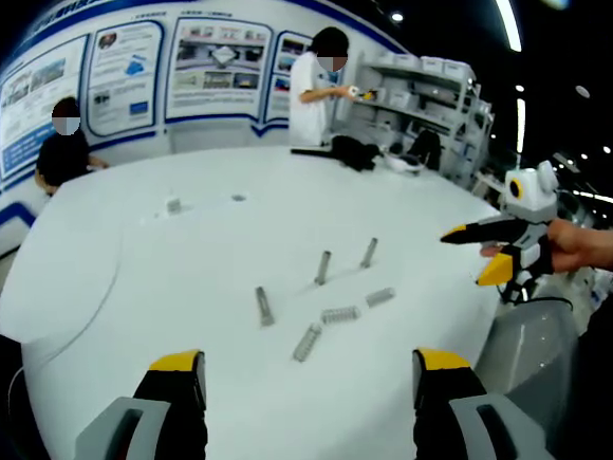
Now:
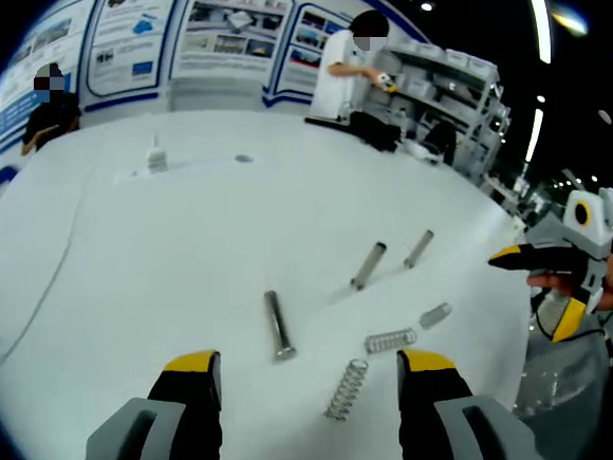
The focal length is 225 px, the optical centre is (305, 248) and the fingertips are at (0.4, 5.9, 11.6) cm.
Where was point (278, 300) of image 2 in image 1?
[264, 292]
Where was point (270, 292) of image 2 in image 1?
[258, 287]
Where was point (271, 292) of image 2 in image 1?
[259, 287]
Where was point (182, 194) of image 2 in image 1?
[196, 230]
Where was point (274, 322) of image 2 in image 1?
[261, 302]
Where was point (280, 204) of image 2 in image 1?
[268, 232]
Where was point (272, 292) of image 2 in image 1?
[260, 287]
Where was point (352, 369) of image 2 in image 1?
[311, 331]
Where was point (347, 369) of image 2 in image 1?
[307, 332]
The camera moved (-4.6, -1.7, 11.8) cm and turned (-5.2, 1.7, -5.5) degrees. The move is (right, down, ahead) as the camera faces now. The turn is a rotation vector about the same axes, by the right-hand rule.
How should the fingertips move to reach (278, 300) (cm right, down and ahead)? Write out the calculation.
Match in image 1: (264, 292)
Lens distortion: small
Without the rotation = (264, 292) rotated by (5.2, -1.7, 5.5) degrees = (255, 267)
Shift in y = 267 - 300 = -33 px
Pixels from centre = 267 - 248 = 19 px
Depth = (focal length · move down - pixels from centre · move ahead) / shift = (225 · (-1.7) - 19 · 11.8) / (-33) = (-382.5 - 224.2) / (-33) = -606.7 / (-33) = 18.4 cm
Right of the camera = (x - centre x) · depth / focal length = (278 - 305) · 18.4 / 225 = -2.2 cm
Down from the camera = (y - centre y) · depth / focal length = (300 - 248) · 18.4 / 225 = 4.3 cm
Offset = (right, down, depth) - fingertips = (-2.2, 4.3, 18.4) - (0.4, 5.9, 11.6) = (-2.6, -1.6, 6.8) cm
Is that point where the fingertips would close? no
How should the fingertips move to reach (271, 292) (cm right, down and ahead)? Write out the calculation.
Match in image 1: (259, 287)
Lens distortion: small
Without the rotation = (259, 287) rotated by (5.2, -1.7, 5.5) degrees = (250, 262)
Shift in y = 262 - 292 = -30 px
Pixels from centre = 262 - 248 = 14 px
Depth = (focal length · move down - pixels from centre · move ahead) / shift = (225 · (-1.7) - 14 · 11.8) / (-30) = (-382.5 - 165.2) / (-30) = -547.7 / (-30) = 18.3 cm
Right of the camera = (x - centre x) · depth / focal length = (271 - 305) · 18.3 / 225 = -2.8 cm
Down from the camera = (y - centre y) · depth / focal length = (292 - 248) · 18.3 / 225 = 3.6 cm
Offset = (right, down, depth) - fingertips = (-2.8, 3.6, 18.3) - (0.4, 5.9, 11.6) = (-3.2, -2.3, 6.7) cm
Is that point where the fingertips would close? no
